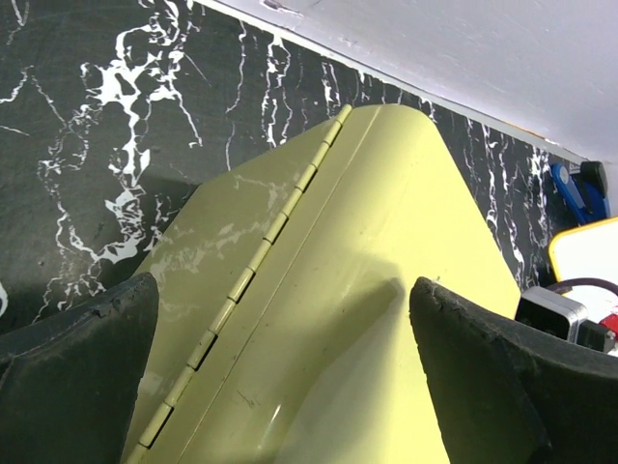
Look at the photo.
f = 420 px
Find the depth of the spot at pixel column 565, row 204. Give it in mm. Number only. 701
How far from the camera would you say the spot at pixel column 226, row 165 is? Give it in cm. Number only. 33.6
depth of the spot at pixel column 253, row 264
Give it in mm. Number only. 149
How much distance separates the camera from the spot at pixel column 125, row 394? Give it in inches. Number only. 4.5
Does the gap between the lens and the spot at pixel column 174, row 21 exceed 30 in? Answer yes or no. No
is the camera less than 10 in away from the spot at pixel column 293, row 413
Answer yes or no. Yes
